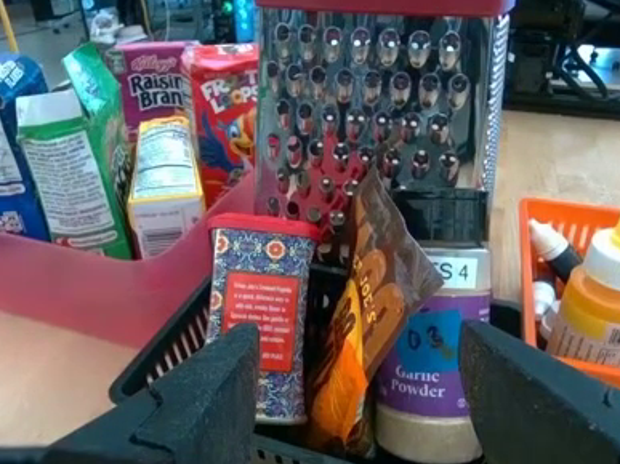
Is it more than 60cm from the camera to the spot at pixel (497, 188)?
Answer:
No
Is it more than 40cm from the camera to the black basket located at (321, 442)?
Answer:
No
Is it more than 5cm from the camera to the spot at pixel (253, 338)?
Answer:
Yes
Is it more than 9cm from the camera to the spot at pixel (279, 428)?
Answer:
Yes
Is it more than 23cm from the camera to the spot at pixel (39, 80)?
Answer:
Yes
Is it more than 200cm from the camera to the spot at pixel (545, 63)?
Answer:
No
